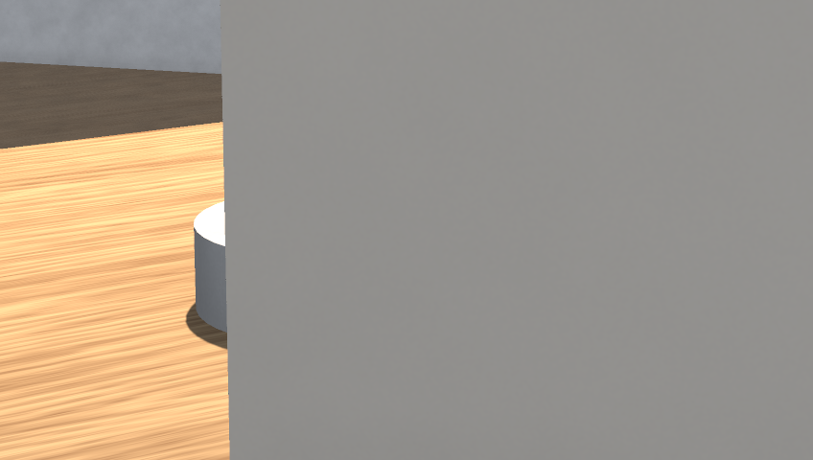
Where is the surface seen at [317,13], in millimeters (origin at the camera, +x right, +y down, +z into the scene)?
(-11, -27, 226)

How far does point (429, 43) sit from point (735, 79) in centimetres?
3.8

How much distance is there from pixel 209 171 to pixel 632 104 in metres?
0.298

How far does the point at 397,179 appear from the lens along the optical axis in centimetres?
23.0

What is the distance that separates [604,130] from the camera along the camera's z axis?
221mm

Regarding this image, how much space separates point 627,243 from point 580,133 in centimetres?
1.5

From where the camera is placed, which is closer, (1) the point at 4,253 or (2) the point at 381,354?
(2) the point at 381,354

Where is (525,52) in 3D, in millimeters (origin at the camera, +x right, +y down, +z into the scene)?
(15, -22, 221)

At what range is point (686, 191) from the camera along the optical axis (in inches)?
8.66

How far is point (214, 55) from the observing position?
4.019 m

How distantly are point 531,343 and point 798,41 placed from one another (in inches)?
2.01

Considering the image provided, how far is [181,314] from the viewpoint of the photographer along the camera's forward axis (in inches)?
15.34

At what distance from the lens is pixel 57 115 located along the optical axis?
142.67 inches

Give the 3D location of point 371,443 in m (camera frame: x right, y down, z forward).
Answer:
(-0.005, 0.029, 0.241)

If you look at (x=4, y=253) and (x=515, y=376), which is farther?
(x=4, y=253)

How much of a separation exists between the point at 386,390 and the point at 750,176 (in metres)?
0.056

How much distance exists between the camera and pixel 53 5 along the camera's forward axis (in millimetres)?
4069

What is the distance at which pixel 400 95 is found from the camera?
0.743ft

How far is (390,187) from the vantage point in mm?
230

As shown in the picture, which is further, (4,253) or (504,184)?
(4,253)

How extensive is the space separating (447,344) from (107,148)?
1.024ft
